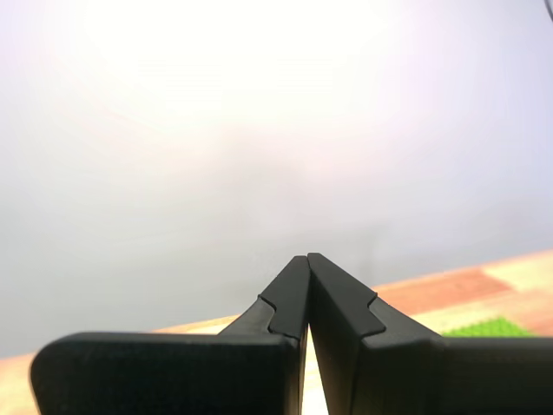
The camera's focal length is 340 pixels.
Prompt: What distance separates the spot at pixel column 372, row 125 from the baseplate @ column 496, row 327, in cm?
Response: Around 76.2 centimeters.

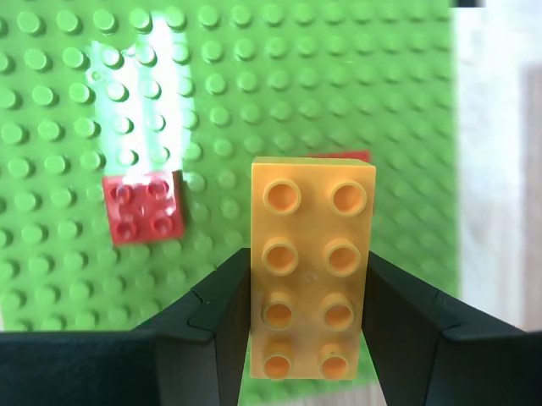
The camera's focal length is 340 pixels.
Prompt: What distance separates the spot at pixel column 176, row 172 from the yellow brick @ column 312, row 255, in cm?
Response: Around 10.6 centimeters.

